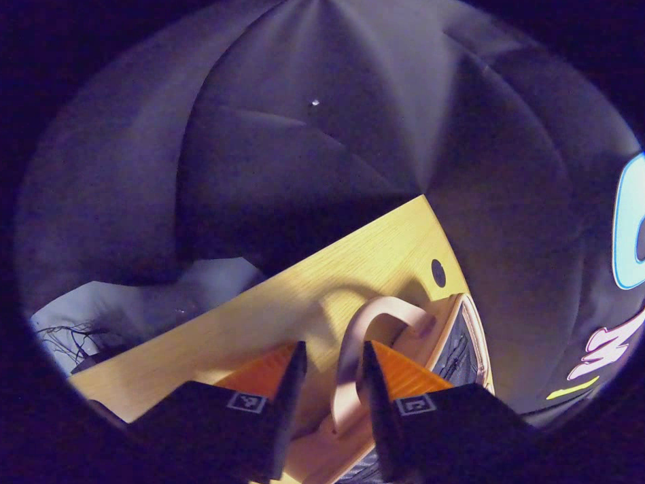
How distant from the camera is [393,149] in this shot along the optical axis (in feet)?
1.110

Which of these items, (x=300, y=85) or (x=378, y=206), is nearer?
(x=300, y=85)

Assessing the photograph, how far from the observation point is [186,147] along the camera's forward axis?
0.838 ft

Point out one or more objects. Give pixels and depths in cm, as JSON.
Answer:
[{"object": "suitcase handle", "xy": [358, 340], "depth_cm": 13.5}]

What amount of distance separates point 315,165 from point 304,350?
33.2 centimetres

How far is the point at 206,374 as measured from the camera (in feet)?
0.310

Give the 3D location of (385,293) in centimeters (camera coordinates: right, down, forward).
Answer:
(6.7, 6.3, 22.2)

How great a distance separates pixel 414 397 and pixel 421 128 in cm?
39.1

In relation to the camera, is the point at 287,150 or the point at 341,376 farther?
the point at 287,150

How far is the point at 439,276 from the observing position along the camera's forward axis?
0.328 m

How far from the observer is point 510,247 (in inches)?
11.39

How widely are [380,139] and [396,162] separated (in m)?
0.065

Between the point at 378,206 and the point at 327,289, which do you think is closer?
the point at 327,289

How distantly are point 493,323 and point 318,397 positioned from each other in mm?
493

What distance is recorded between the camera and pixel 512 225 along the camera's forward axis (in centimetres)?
27.0

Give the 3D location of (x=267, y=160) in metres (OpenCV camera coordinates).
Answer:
(-0.092, -0.152, 0.329)

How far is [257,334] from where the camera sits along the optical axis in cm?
12.8

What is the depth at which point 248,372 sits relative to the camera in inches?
3.52
